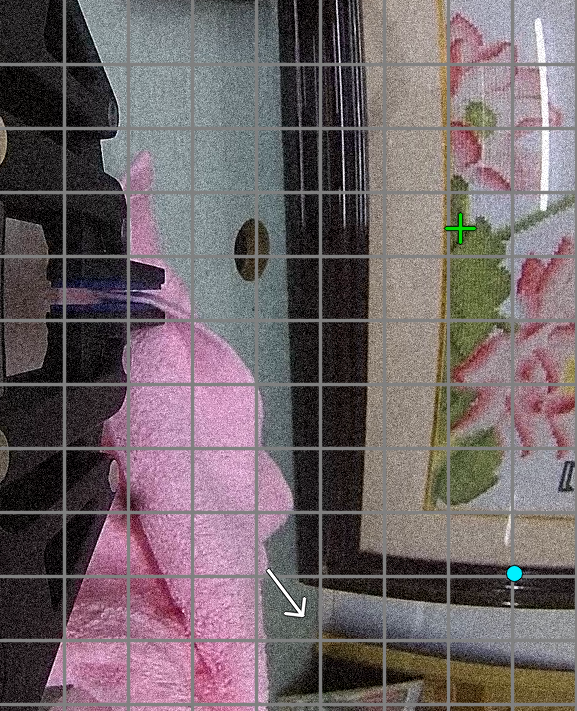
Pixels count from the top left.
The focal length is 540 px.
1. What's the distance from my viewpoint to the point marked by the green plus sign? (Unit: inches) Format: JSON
{"result_in": 11.6}
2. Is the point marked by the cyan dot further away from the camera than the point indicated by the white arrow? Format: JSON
{"result": false}
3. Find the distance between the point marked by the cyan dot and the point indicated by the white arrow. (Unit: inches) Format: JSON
{"result_in": 8.0}
